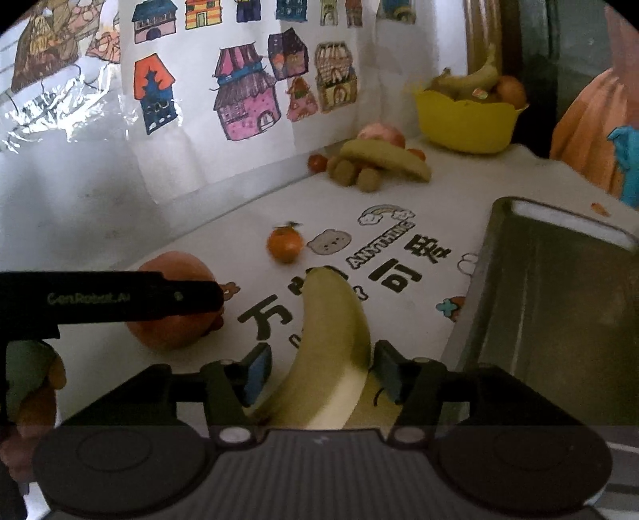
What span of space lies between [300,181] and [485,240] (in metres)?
0.24

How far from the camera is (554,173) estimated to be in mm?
369

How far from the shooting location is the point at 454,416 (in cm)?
12.1

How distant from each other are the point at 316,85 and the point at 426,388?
0.38 metres

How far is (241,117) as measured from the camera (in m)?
0.29

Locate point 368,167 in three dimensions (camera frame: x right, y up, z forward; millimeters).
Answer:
(57, 137, 347)

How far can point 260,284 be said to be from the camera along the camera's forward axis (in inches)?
9.05

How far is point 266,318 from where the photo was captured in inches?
7.99

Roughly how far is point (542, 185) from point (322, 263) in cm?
36.7

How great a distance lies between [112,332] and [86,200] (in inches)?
5.30

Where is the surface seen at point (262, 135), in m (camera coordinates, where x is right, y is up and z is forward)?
(-0.070, 0.166, 0.313)

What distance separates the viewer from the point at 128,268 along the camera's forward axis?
0.871 ft

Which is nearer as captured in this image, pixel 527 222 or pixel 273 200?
pixel 527 222

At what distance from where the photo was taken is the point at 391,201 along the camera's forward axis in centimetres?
31.5

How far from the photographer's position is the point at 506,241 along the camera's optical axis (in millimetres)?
239

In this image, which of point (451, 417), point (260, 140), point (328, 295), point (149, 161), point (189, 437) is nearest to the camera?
point (189, 437)

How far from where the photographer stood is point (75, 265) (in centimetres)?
23.1

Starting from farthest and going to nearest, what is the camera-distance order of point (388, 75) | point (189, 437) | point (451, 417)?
point (388, 75) → point (451, 417) → point (189, 437)

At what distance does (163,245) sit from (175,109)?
151 millimetres

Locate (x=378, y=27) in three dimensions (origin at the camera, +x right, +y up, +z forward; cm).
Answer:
(9.1, 40.2, 34.1)

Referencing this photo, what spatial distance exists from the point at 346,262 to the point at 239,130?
19.6cm

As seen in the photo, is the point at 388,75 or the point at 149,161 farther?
the point at 388,75

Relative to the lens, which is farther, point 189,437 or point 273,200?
point 273,200
